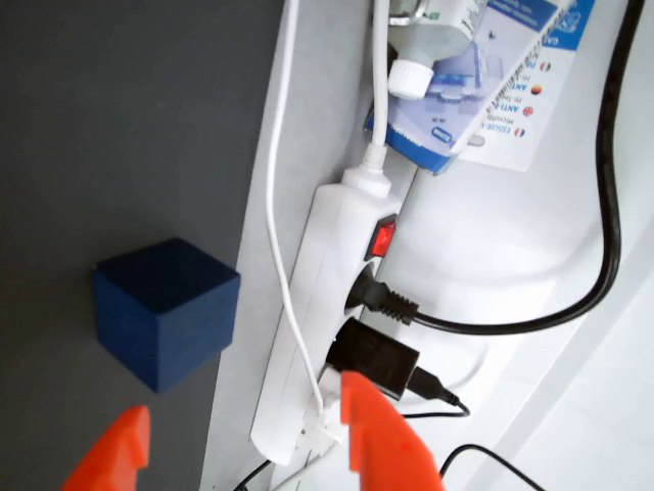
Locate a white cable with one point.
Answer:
[271,204]

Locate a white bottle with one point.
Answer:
(450, 51)

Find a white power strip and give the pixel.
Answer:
(316, 308)

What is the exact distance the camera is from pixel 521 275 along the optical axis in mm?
403

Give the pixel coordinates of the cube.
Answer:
(164, 312)
